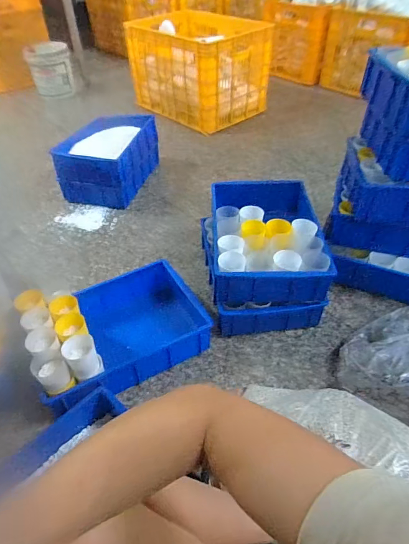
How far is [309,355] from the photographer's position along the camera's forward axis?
2.978 ft

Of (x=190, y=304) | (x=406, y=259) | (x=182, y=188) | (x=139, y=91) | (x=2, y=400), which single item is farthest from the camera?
(x=139, y=91)

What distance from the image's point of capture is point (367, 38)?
209.7 centimetres

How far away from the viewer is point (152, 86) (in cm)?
200.0

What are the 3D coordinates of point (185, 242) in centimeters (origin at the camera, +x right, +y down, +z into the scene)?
(-6.5, -9.9, 122.8)

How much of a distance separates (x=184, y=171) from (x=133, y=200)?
0.960 feet

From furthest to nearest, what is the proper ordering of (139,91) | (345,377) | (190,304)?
1. (139,91)
2. (190,304)
3. (345,377)

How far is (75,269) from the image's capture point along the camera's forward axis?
112.4cm

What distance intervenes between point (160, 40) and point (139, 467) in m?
2.047

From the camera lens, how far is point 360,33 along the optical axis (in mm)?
2127

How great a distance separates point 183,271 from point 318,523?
0.906 meters

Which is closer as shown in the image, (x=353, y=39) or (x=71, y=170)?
(x=71, y=170)

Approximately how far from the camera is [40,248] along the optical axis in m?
1.180

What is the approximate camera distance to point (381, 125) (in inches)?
35.69

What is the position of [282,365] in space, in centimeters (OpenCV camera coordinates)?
(18.7, 22.5, 88.9)

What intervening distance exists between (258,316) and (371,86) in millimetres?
648

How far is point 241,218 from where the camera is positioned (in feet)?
3.164

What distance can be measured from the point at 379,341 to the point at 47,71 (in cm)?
230.4

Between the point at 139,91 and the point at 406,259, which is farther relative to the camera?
the point at 139,91

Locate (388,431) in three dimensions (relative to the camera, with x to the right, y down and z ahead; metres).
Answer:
(0.343, 0.298, 0.693)

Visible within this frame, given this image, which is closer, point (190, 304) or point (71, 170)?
point (190, 304)

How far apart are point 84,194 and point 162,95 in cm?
91.9

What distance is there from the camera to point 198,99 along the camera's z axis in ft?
5.800
